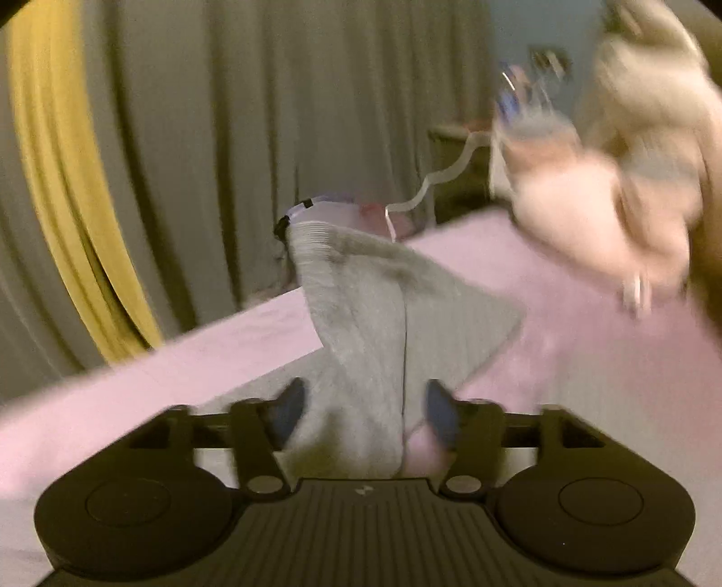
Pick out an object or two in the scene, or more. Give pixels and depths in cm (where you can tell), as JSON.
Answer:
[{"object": "ribbed cuff", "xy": [312, 235]}, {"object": "grey pant leg", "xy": [374, 325]}, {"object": "pale plush toy", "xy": [622, 171], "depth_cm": 23.2}, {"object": "white cable", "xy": [432, 180]}]

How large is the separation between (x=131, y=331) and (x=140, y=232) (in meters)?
0.328

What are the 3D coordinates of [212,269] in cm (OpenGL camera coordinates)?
(-47.2, 12.2, -95.1)

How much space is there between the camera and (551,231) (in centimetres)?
31.5

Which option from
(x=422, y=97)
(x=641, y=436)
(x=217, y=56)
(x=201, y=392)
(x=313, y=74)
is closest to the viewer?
(x=641, y=436)

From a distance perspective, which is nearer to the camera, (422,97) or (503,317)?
(503,317)

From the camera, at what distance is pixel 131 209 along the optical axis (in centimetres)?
70.1

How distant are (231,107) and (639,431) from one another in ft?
3.420

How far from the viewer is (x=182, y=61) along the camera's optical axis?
599 mm

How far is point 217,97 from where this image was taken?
723mm

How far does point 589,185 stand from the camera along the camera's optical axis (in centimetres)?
27.5

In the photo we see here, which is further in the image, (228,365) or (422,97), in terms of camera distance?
(422,97)

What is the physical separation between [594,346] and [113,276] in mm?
1074

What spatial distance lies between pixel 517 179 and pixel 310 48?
82.4 centimetres

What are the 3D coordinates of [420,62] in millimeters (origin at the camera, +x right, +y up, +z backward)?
(190, 889, -966)

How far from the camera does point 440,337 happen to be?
0.223 meters

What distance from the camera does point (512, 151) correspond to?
342 millimetres

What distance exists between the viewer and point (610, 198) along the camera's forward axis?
25.3 cm
